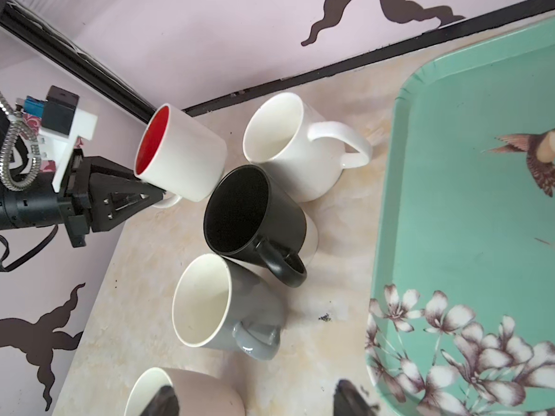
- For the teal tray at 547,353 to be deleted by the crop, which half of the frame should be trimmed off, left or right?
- right
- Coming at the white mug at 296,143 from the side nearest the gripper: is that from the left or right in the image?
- left
